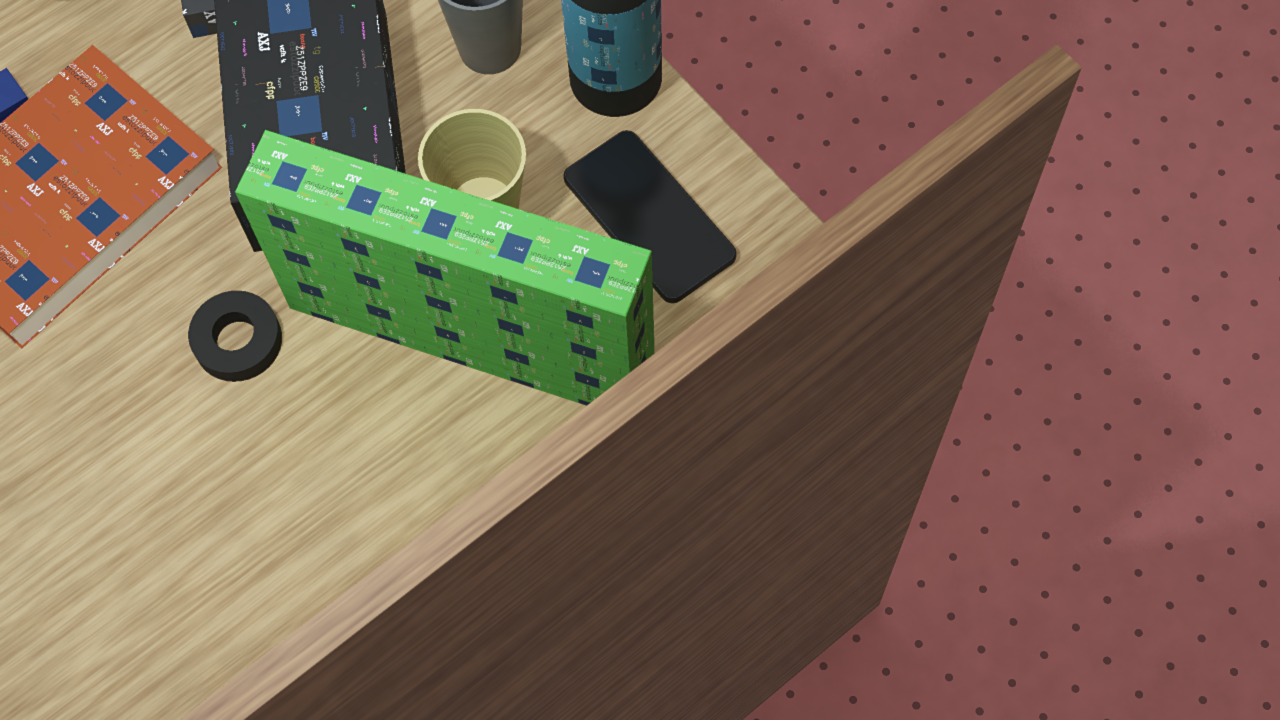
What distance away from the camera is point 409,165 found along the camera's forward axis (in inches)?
59.36

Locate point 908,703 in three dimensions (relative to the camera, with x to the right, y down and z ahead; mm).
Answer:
(295, 377, 2062)

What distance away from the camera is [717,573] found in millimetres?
1401

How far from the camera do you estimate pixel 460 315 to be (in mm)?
1344

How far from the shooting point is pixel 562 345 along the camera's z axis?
132.8 centimetres

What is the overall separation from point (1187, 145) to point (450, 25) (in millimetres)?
1177

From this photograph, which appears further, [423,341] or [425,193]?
[423,341]

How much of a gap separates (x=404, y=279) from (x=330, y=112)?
18.6 centimetres

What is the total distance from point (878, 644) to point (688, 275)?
77.1 cm

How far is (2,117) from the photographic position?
1.510m

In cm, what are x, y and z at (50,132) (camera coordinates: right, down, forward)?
(-46.8, -18.0, 149.0)

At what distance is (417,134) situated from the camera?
151.8cm

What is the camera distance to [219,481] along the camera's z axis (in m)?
1.408

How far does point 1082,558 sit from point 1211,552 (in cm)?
14.6

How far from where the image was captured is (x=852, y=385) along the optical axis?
124.4cm

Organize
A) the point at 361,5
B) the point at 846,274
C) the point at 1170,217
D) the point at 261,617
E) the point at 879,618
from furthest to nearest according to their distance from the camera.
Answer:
the point at 1170,217 > the point at 879,618 > the point at 361,5 > the point at 261,617 > the point at 846,274

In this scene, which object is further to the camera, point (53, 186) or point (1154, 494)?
point (1154, 494)
